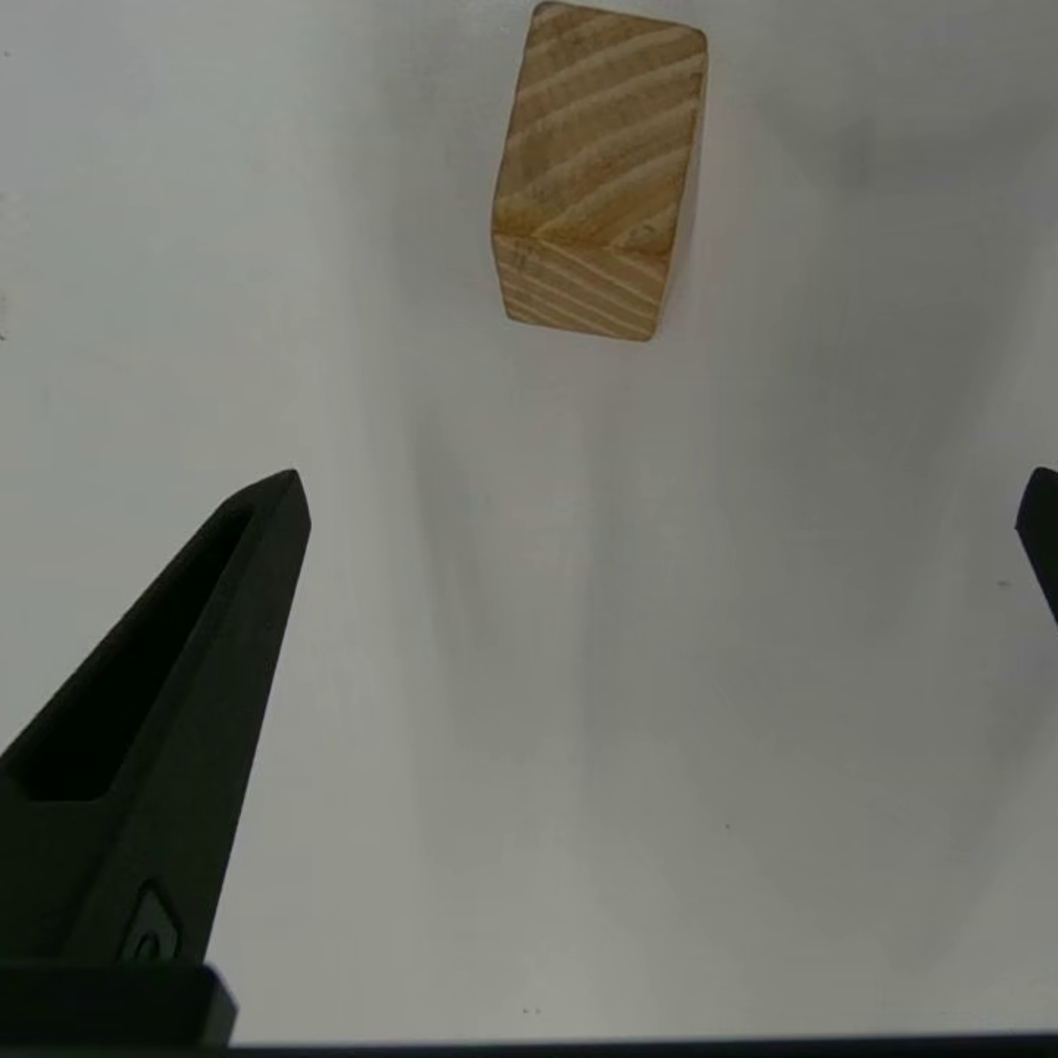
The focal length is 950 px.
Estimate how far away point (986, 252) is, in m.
0.14
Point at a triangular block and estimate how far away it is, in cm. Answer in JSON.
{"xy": [601, 177], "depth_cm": 12.8}
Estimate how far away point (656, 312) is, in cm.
14.7
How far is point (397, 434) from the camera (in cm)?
17.8
